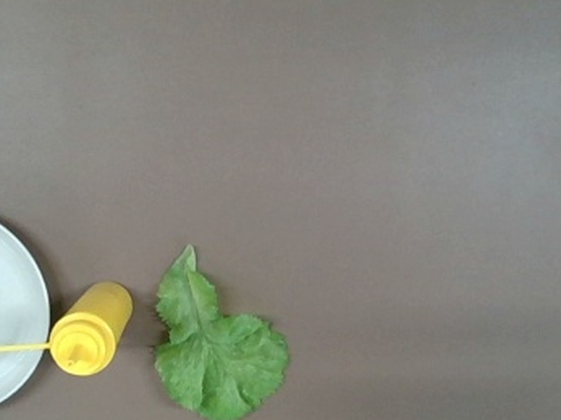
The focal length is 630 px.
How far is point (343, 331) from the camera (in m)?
0.606
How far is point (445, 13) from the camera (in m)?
0.568
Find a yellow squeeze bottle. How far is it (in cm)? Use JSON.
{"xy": [84, 336], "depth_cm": 44.4}
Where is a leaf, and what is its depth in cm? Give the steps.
Pixel: (220, 362)
Edges: (158, 299), (262, 401)
Size in the image = √((262 - 158)² + (401 - 299)²) = 146 px
Actual size ≈ 14.0 cm
Depth = focal length × actual size / size in the image = 630 × 14.0 / 146 = 60.4 cm
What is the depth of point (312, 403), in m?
0.615
